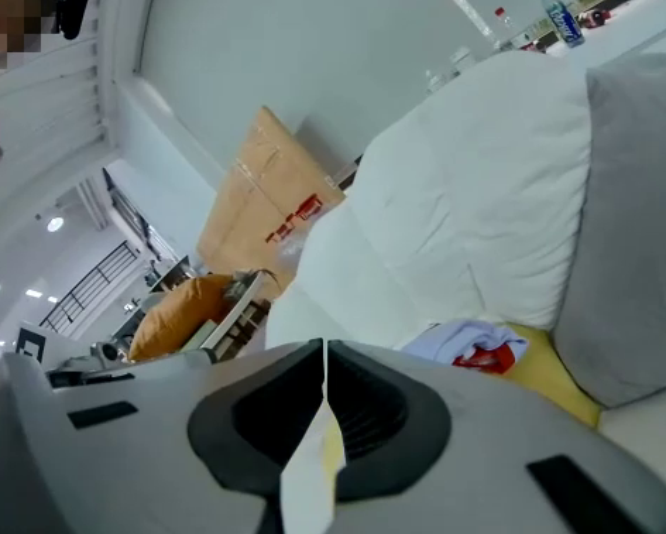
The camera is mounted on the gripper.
**Between the cloth at (479,348) and point (352,304), how far is it?
A) 223.7 centimetres
B) 112.1 centimetres
C) 28.1 centimetres
D) 56.2 centimetres**
C

**How distant is point (205,117) from point (515,223)?
A) 24.8 centimetres
B) 200.7 centimetres
C) 99.9 centimetres
D) 49.8 centimetres**
B

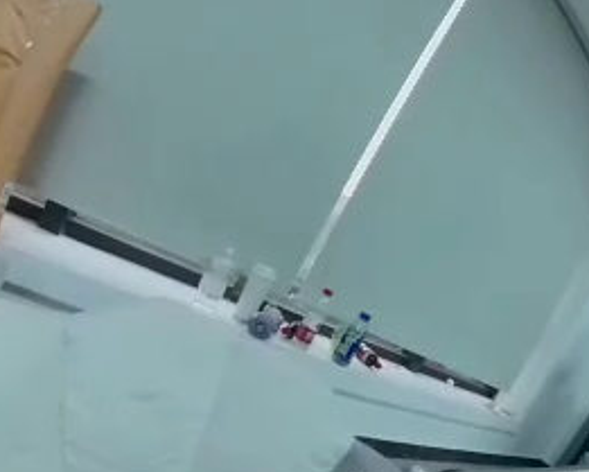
**Between point (517,120) and point (578,247), how far is it?
A) 115.6 centimetres
B) 54.3 centimetres
C) 523.5 centimetres
D) 246.0 centimetres**
A

**How distant is point (66,247) from point (502,240)?
A) 200.6 centimetres
B) 31.7 centimetres
C) 108.4 centimetres
D) 58.6 centimetres**
A

